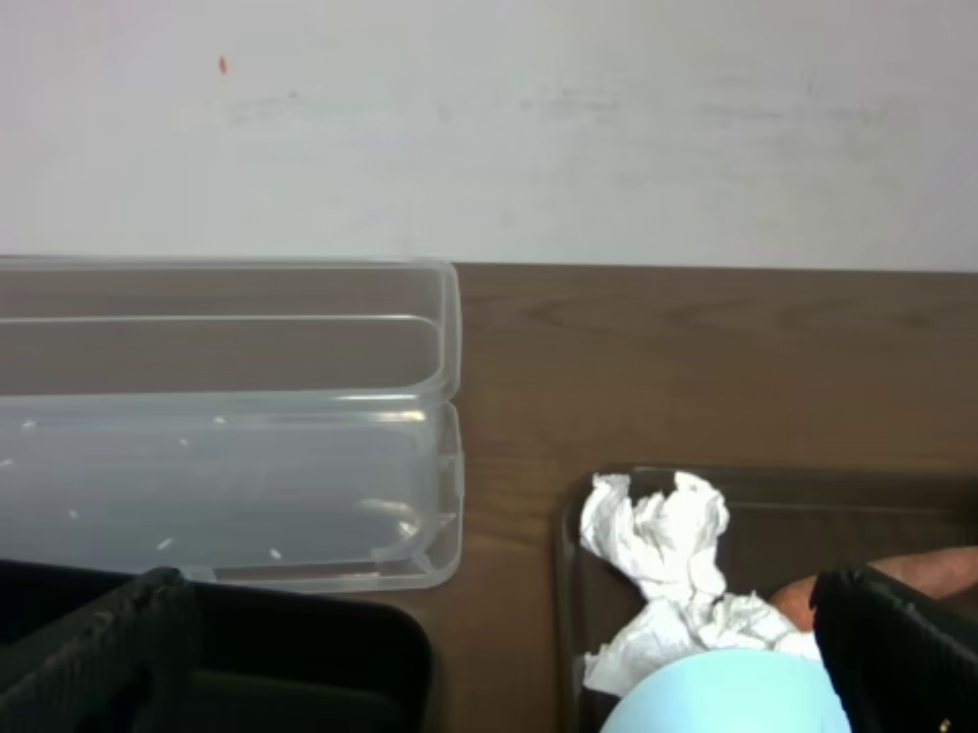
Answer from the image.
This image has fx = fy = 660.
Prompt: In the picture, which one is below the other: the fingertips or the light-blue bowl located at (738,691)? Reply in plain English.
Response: The light-blue bowl located at (738,691) appears below the fingertips in the picture.

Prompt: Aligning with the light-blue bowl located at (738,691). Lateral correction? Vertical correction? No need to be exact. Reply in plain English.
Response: 0.08 m right and 0.11 m down.

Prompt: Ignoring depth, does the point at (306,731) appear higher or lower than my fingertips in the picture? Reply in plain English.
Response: In the picture, the point at (306,731) appears lower than the fingertips.

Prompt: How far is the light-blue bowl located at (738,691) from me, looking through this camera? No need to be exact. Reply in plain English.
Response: It's roughly 0.21 m from the lens.

